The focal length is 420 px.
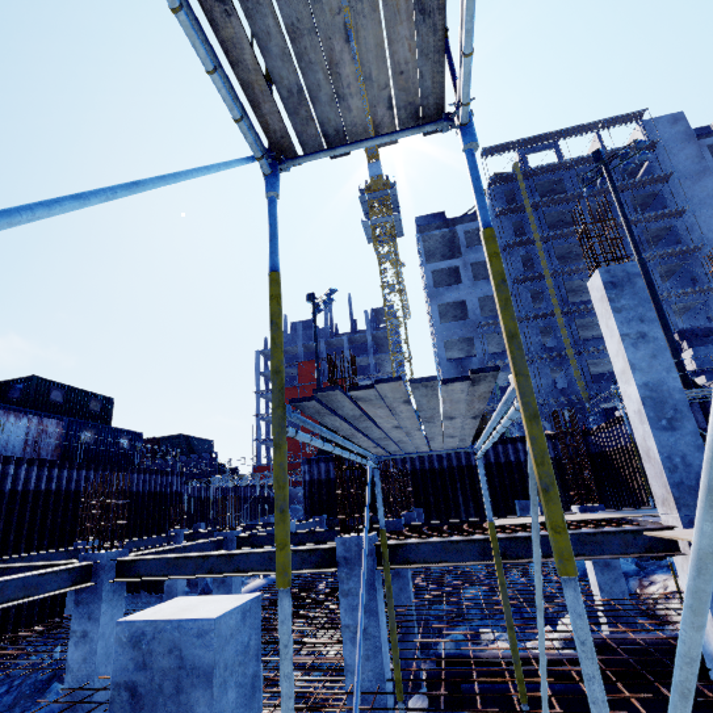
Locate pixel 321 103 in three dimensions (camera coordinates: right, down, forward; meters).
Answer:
(-0.25, -1.77, 2.91)

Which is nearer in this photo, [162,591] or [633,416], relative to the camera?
[633,416]

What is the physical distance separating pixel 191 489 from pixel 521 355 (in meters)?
36.0

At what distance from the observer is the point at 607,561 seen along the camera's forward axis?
34.1ft

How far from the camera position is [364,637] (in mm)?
6444

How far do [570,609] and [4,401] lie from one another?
28.6 metres

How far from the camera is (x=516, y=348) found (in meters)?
2.50

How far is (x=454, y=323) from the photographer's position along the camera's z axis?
42.5 meters

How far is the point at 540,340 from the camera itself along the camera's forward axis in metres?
40.4

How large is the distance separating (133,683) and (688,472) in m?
7.24

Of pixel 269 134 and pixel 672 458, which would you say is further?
pixel 672 458

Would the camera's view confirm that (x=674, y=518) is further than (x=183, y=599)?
Yes

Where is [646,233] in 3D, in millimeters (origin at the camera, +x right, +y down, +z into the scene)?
(28739, -12288, 43150)

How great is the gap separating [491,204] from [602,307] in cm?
4265

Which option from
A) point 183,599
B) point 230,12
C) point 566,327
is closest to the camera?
point 230,12

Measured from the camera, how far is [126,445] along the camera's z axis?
2504cm

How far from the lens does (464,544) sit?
6.82 metres

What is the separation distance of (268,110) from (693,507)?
24.1ft

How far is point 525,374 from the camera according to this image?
2451 millimetres

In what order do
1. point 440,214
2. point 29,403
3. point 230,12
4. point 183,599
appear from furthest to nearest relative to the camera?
point 440,214 → point 29,403 → point 183,599 → point 230,12

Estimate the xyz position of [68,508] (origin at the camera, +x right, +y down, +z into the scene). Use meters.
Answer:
(-12.51, 6.62, 17.72)

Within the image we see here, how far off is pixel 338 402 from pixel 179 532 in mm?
18108

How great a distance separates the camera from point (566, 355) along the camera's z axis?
38874 mm
